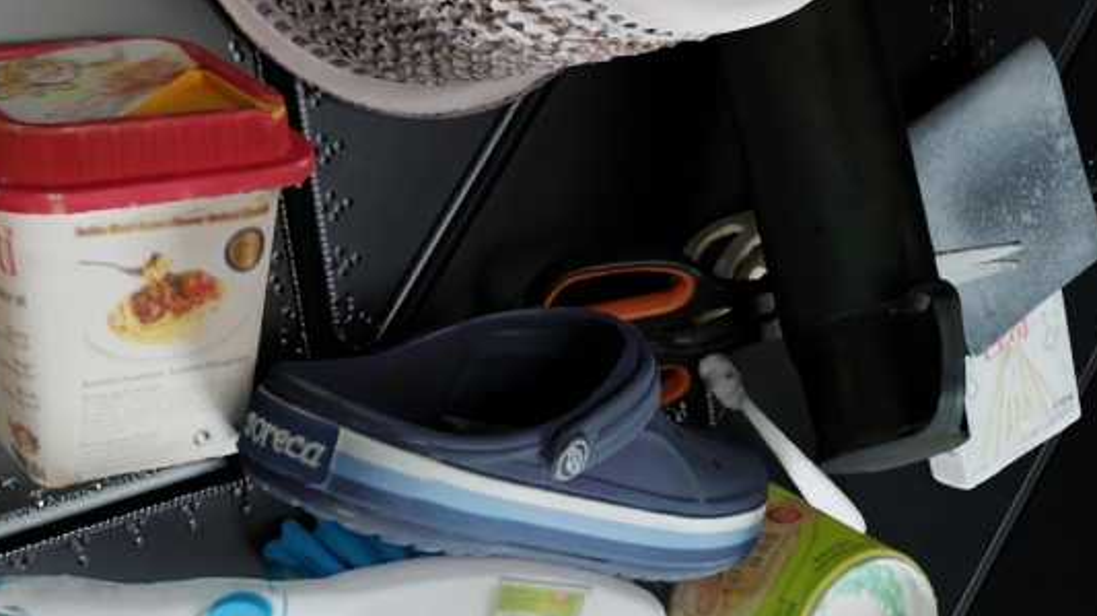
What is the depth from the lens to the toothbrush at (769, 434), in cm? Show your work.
Edges: (703, 357), (854, 531)
True span parallel to the image plane ≈ 10.2 cm
Apparent span = sqrt((854 - 703)^2 + (531 - 357)^2) = 230 px
Focal length ≈ 1890 px
Distance = focal length * true span / apparent span = 1890 * 10.2 / 230 = 83.8 cm
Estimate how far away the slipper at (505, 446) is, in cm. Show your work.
Edges: (247, 405), (770, 476)
True span parallel to the image plane ≈ 19.4 cm
Apparent span = sqrt((770 - 247)^2 + (476 - 405)^2) = 528 px
Distance = focal length * true span / apparent span = 1890 * 19.4 / 528 = 69.4 cm
